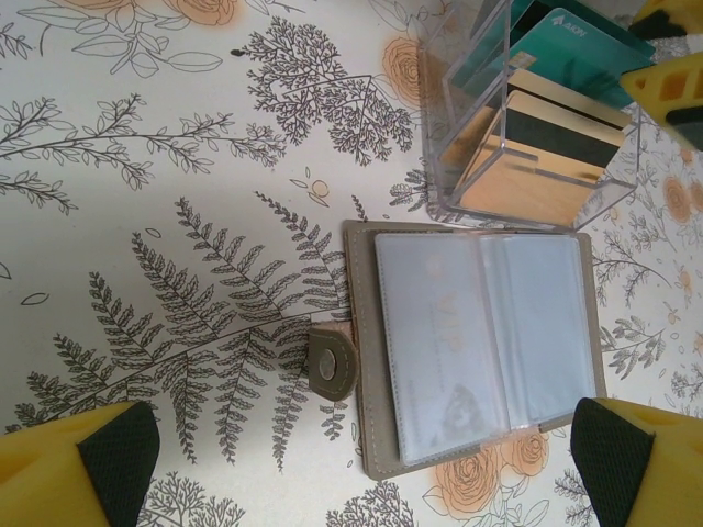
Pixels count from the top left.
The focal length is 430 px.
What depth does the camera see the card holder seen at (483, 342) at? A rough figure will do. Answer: 20 centimetres
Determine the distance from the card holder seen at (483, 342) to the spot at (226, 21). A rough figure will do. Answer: 18 centimetres
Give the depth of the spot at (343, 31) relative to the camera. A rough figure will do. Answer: 20 centimetres
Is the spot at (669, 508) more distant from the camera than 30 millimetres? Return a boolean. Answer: true
